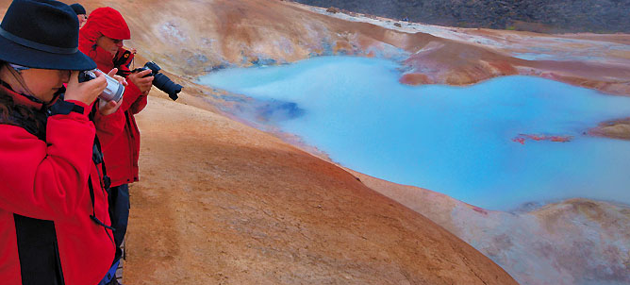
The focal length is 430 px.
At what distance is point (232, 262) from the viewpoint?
320 centimetres

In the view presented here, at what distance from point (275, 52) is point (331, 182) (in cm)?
1327

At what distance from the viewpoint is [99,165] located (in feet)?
5.66

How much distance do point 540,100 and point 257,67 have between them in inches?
403

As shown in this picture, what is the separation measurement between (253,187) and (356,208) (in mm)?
1191

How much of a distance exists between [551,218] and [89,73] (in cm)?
744

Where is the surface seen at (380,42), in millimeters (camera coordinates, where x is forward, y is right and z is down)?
(20439, 3089, -4691)

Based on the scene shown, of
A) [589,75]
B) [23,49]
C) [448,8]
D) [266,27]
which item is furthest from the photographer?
[448,8]

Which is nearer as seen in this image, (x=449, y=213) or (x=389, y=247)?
(x=389, y=247)

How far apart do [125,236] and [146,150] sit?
2.13 meters

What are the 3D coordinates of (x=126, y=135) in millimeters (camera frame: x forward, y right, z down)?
(2449, -1064, -40)

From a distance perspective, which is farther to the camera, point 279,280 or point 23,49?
point 279,280

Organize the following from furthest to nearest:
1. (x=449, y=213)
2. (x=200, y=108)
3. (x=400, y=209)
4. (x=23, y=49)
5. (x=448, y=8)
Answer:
(x=448, y=8)
(x=200, y=108)
(x=449, y=213)
(x=400, y=209)
(x=23, y=49)

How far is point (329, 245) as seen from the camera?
3.84 meters

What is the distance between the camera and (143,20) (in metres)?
15.9

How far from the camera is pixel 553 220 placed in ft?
23.3

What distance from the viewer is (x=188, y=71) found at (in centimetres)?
1527

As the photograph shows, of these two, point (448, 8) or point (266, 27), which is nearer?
point (266, 27)

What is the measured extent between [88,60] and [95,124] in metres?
0.47

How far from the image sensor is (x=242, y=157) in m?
5.71

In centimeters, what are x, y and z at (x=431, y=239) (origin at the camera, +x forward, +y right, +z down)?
(471, 127, 105)

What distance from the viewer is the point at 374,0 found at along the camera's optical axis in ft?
122

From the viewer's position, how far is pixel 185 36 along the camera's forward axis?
54.4 ft
